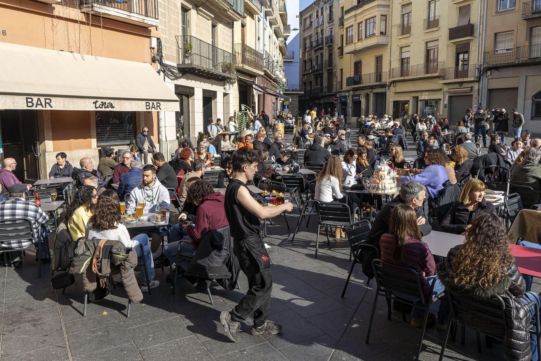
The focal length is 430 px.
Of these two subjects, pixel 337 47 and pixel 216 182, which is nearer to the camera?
pixel 216 182

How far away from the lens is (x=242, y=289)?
5.10 metres

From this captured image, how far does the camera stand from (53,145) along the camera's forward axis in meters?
12.2

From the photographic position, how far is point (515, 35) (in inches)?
1049

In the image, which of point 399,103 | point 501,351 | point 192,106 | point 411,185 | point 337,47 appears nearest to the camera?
point 501,351

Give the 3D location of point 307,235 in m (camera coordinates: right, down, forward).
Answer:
(0.63, 0.92, 7.30)

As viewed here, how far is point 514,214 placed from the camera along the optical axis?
630 cm

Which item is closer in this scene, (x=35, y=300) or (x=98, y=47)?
(x=35, y=300)

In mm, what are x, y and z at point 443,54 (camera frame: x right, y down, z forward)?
(12765, -9307, 31859)

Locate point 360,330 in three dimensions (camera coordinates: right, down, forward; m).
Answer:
(0.85, 1.42, 4.11)

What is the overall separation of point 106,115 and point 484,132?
1612cm

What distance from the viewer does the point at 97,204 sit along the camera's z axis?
14.6 ft

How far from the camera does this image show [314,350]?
3754mm

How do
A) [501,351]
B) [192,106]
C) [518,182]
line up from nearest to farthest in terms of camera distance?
[501,351] → [518,182] → [192,106]

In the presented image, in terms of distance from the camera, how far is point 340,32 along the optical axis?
1917 inches

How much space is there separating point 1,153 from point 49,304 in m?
8.05

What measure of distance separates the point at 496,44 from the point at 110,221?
99.1 ft

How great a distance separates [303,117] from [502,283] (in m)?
35.5

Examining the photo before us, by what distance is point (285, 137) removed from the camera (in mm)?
28828

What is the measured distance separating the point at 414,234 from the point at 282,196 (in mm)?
3133

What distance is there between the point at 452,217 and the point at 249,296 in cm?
287

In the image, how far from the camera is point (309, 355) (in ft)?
12.1

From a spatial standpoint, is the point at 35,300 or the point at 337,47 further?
the point at 337,47
